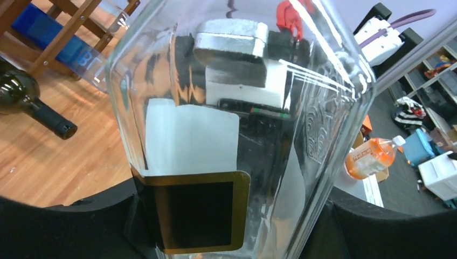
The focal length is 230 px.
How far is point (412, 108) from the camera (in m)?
4.128
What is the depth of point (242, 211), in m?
0.074
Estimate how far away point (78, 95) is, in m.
0.502
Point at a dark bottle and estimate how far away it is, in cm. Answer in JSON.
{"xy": [19, 87], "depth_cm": 35.0}
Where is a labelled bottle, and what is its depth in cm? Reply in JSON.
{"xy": [372, 157], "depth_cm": 76.8}
